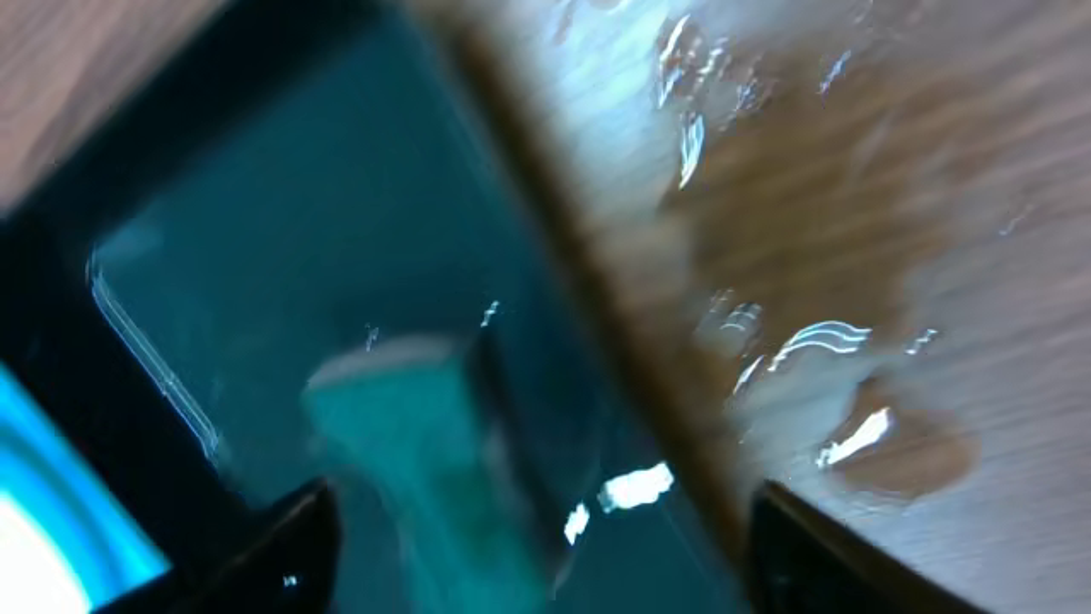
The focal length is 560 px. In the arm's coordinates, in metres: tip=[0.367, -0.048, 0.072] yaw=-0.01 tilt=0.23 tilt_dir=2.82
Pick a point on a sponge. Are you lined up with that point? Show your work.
Sponge: pixel (409, 425)
Where the gripper would land: (598, 333)
Gap right in the picture ≈ -0.051 m
Gap up in the picture ≈ -0.025 m
Picture right, in the arm's axes = (cos(yaw), sin(yaw)) = (cos(-0.01), sin(-0.01)) = (1.000, -0.010)
Picture up, in the arm's axes = (-sin(yaw), cos(yaw)) = (0.010, 1.000)
Move = gap right * picture right + gap up * picture up = -0.051 * (1.000, -0.010) + (-0.025) * (0.010, 1.000) = (-0.051, -0.024) m
Target = tip + move = (0.367, -0.048) + (-0.051, -0.024) = (0.316, -0.072) m
Length of the move = sqrt((-0.051)^2 + (-0.024)^2) = 0.056 m
Lined up (within 0.02 m)? 0.056 >= 0.02, so no
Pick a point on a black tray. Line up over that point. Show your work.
Black tray: pixel (256, 203)
Where the gripper would land: (598, 333)
Gap right in the picture ≈ -0.110 m
Gap up in the picture ≈ 0.034 m
Picture right, in the arm's axes = (cos(yaw), sin(yaw)) = (cos(-0.01), sin(-0.01)) = (1.000, -0.010)
Picture up, in the arm's axes = (-sin(yaw), cos(yaw)) = (0.010, 1.000)
Move = gap right * picture right + gap up * picture up = -0.110 * (1.000, -0.010) + 0.034 * (0.010, 1.000) = (-0.110, 0.035) m
Target = tip + move = (0.367, -0.048) + (-0.110, 0.035) = (0.257, -0.013) m
Length of the move = sqrt((-0.110)^2 + 0.035^2) = 0.115 m
Lined up before moving (within 0.02 m)? 0.115 >= 0.02, so no
